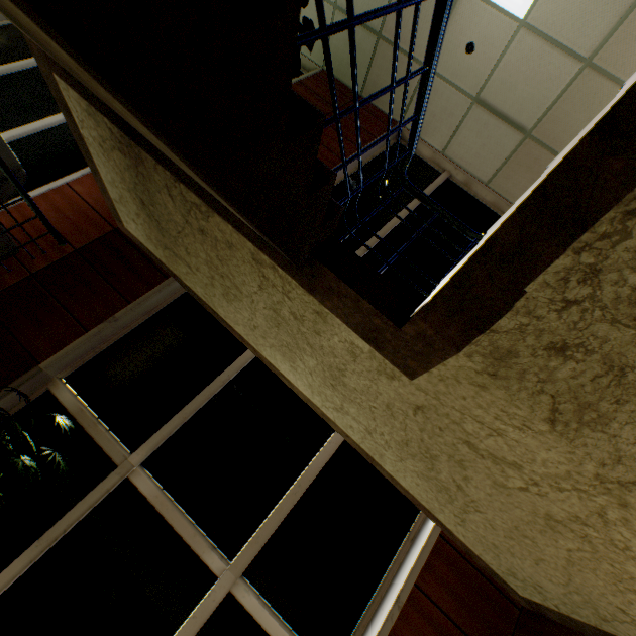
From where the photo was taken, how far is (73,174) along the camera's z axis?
13.8 ft

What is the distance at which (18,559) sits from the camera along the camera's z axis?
8.63 feet

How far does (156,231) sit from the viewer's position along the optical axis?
3.14m

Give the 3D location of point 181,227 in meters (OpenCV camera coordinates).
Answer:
(-1.13, -0.75, 2.66)

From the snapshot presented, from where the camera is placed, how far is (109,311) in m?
3.55

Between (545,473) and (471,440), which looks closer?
(545,473)

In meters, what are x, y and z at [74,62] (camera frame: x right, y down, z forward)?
(-0.47, -0.50, 0.63)

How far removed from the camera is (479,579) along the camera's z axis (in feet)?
10.3

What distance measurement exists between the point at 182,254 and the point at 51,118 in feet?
12.7

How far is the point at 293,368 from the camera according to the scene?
309 cm

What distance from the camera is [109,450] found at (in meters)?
3.12

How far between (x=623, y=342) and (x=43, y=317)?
4.57 metres

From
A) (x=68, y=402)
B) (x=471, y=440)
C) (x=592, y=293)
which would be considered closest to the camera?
(x=592, y=293)

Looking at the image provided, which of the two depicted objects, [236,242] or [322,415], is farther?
[322,415]

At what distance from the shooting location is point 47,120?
470cm

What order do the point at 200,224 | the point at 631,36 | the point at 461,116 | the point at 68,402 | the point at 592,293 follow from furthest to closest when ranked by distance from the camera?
the point at 461,116, the point at 631,36, the point at 68,402, the point at 200,224, the point at 592,293

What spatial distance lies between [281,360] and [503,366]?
215 centimetres

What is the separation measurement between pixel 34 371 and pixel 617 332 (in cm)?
434

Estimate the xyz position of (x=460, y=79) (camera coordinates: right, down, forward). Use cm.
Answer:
(228, -382, 519)

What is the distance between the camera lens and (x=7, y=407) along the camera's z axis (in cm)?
308

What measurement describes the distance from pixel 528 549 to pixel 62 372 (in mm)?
4393

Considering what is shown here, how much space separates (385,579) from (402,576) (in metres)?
0.18
